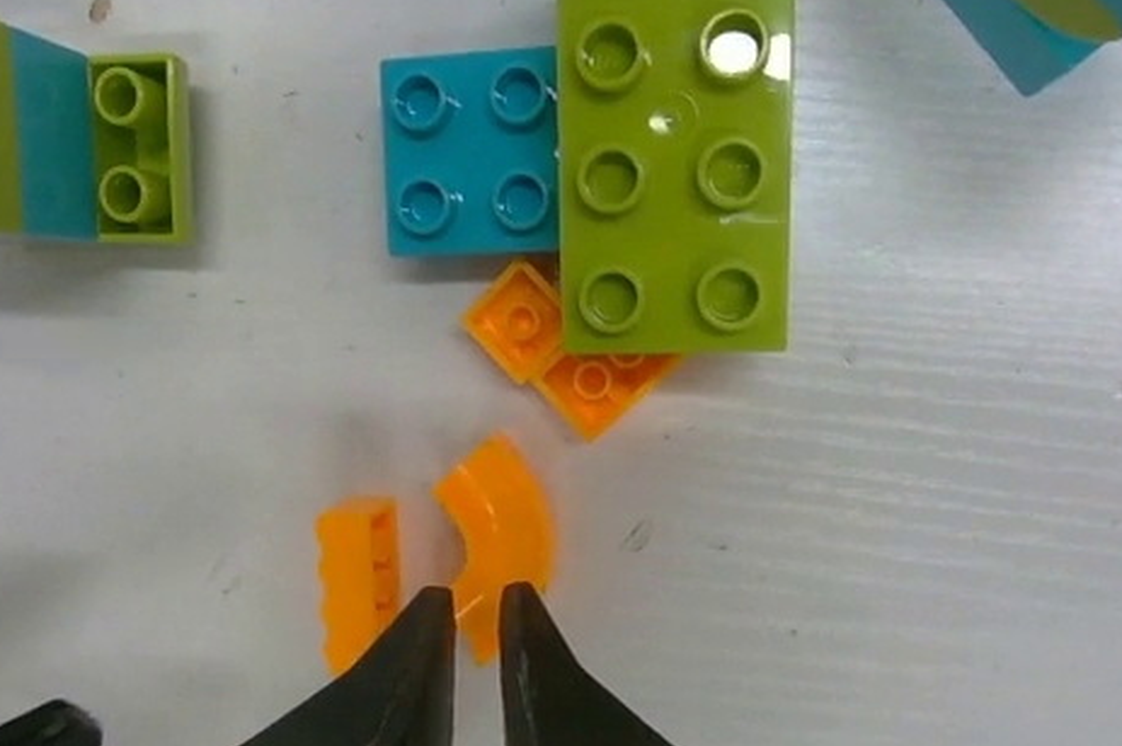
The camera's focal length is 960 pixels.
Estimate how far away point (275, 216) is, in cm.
18.2
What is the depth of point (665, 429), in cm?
17.4
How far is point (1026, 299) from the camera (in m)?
0.159
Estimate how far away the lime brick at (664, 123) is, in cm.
12.7
